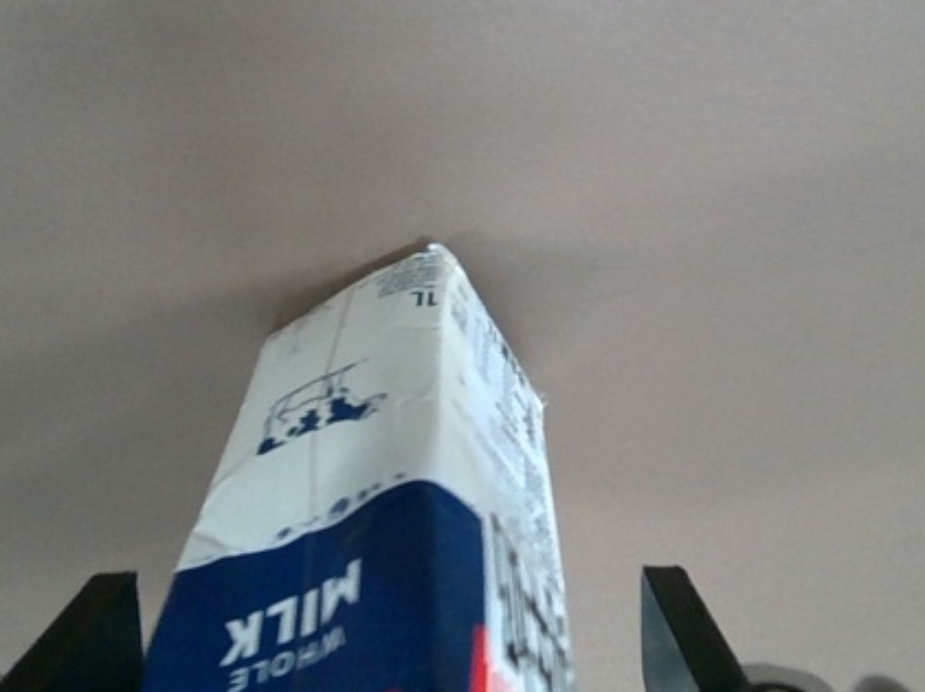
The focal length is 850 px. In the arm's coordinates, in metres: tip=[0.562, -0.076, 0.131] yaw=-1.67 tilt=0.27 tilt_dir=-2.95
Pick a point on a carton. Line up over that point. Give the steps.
Carton: pixel (374, 600)
Where the gripper would land: (378, 306)
Error right in the picture: about -0.003 m
Error up in the picture: about 0.016 m (measured in the arm's xy plane; from this camera angle, the point appears below the landing spot)
Picture right, in the arm's axes = (cos(yaw), sin(yaw)) = (cos(-1.67), sin(-1.67)) = (-0.099, -0.995)
Picture up, in the arm's axes = (-sin(yaw), cos(yaw)) = (0.995, -0.099)
Move = error right * picture right + error up * picture up = -0.003 * (-0.099, -0.995) + 0.016 * (0.995, -0.099) = (0.016, 0.001) m
Goal = tip + move = (0.562, -0.076) + (0.016, 0.001) = (0.578, -0.075) m
Length of the move = sqrt(0.016^2 + 0.001^2) = 0.016 m
Lined up to begin with (within 0.02 m)? 0.016 < 0.02, so yes
